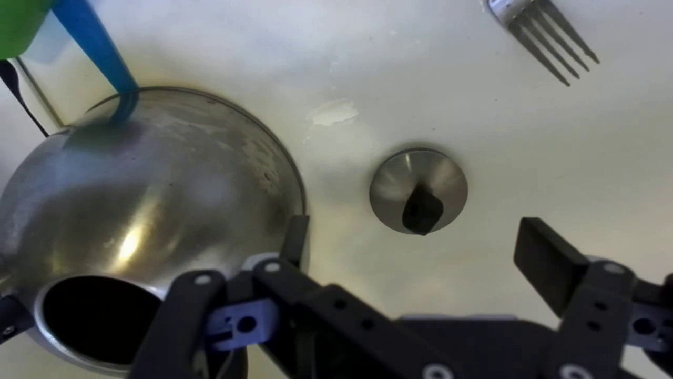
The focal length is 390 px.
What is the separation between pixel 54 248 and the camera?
0.647ft

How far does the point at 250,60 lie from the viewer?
262 mm

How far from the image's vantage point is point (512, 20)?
237 millimetres

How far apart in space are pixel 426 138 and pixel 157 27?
0.198m

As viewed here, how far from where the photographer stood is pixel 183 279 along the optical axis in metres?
0.106

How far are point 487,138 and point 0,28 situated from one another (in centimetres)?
30.8

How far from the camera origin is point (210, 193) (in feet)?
0.725

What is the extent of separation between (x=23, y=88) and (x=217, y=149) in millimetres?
168

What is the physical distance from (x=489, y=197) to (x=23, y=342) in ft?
1.323

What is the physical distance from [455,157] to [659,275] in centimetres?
20.4

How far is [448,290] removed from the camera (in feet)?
1.126

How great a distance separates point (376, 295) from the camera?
1.166ft

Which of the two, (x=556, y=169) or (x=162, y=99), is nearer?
(x=162, y=99)

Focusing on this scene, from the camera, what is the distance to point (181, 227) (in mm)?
209

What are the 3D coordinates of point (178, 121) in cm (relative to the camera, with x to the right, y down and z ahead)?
(-9.7, -4.2, 23.2)

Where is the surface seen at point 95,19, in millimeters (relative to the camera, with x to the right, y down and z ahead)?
(-159, -112, 252)

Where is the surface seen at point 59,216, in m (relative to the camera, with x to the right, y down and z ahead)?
(-0.146, 0.013, 0.202)

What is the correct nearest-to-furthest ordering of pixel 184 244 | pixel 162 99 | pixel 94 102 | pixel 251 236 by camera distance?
1. pixel 184 244
2. pixel 251 236
3. pixel 162 99
4. pixel 94 102

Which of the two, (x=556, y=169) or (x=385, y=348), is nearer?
(x=385, y=348)

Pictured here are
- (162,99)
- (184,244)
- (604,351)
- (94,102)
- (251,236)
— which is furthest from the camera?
(94,102)

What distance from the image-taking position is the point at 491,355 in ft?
0.277

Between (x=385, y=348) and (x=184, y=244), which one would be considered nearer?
(x=385, y=348)

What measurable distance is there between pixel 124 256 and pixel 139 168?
0.158 ft
